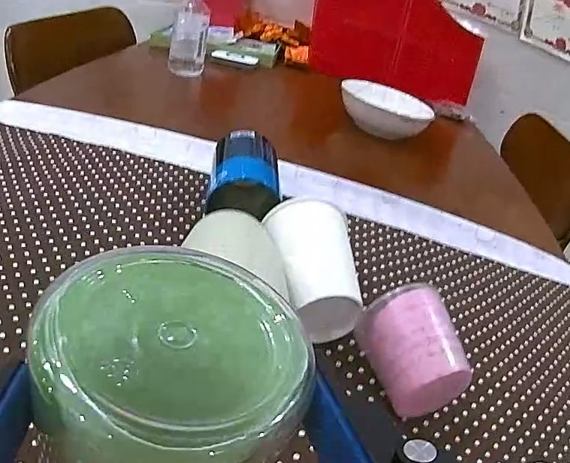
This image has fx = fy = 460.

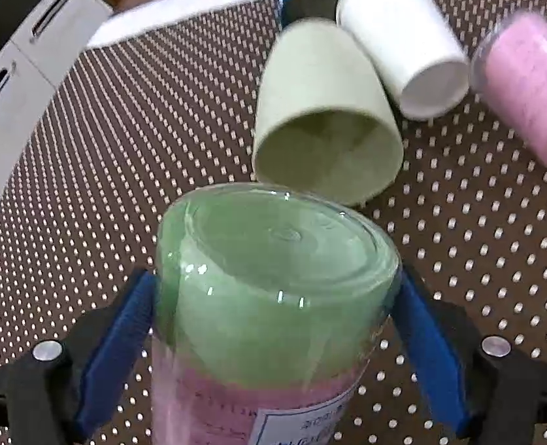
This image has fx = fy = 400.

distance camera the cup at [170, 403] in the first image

I'd say 3.3 inches.

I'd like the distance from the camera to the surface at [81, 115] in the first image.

Looks like 21.8 inches.

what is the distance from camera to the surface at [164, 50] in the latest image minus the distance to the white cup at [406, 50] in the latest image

Around 8.1 inches deeper.

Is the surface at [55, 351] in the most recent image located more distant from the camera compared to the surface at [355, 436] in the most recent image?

No

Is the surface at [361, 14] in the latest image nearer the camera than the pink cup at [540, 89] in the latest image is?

No

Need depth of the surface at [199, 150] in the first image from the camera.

Somewhere near 21.1 inches.

